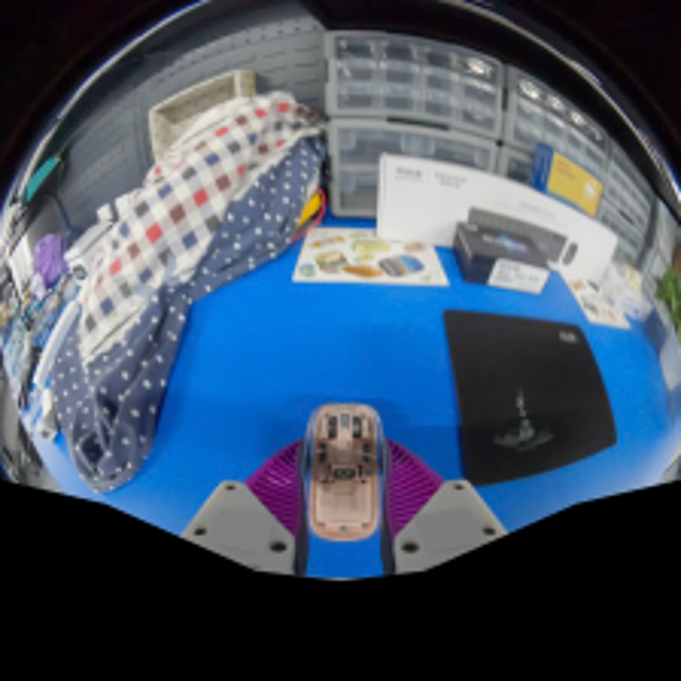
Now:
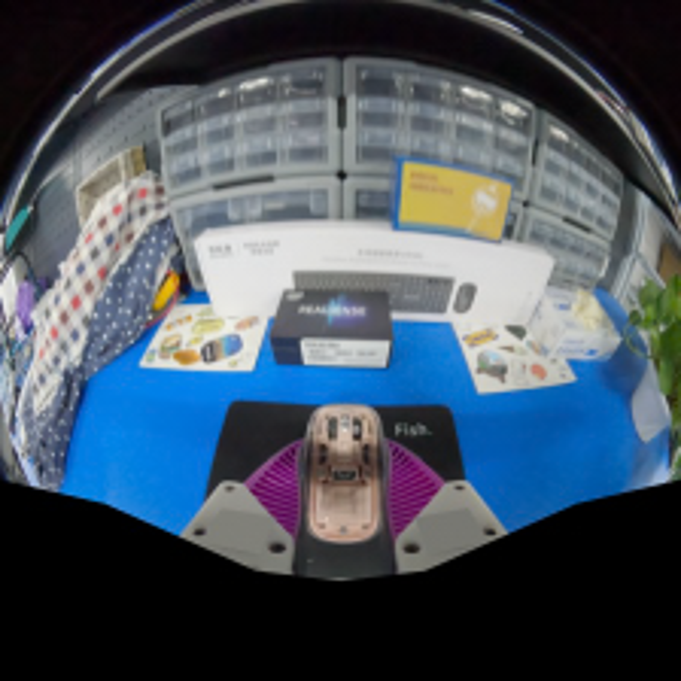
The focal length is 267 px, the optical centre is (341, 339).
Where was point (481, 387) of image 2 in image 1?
[589, 317]
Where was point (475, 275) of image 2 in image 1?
[578, 238]
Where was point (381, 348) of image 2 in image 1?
[542, 276]
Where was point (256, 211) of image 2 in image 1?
[430, 150]
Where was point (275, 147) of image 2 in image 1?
[453, 105]
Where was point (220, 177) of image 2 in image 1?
[397, 112]
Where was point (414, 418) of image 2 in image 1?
[567, 329]
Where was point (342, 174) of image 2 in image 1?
[500, 143]
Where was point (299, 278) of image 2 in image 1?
[472, 213]
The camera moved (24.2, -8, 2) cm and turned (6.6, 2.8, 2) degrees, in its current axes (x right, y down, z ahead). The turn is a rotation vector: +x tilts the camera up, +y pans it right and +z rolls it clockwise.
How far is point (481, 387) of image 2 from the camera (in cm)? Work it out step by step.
Match in image 1: (589, 317)
Lens distortion: too large to triangulate
Estimated depth ≈ 30.9 cm
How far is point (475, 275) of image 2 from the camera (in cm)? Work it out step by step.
Match in image 1: (578, 238)
Lens distortion: too large to triangulate
Estimated depth ≈ 33.5 cm
